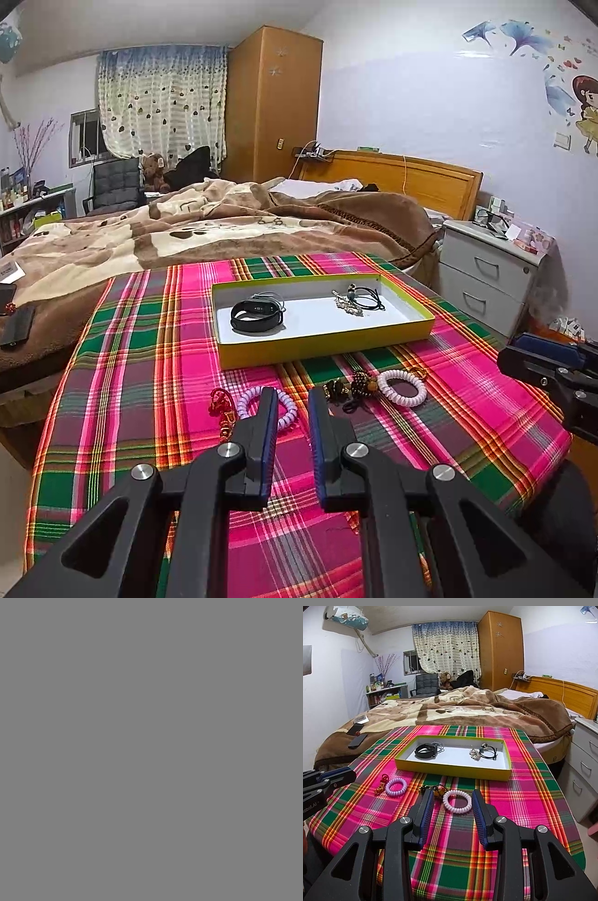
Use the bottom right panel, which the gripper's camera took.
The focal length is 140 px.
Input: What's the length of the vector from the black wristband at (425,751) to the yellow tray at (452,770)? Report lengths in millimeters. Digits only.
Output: 144
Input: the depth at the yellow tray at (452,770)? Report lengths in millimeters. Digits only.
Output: 306
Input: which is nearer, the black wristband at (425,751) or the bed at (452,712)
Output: black wristband
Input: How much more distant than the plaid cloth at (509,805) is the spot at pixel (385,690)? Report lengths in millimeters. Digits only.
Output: 2014
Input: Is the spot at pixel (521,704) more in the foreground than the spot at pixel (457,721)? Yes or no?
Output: no
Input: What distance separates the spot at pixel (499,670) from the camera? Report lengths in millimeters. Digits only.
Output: 1768
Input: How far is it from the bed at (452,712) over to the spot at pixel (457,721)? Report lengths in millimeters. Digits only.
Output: 149
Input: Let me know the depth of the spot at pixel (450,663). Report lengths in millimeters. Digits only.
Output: 2348
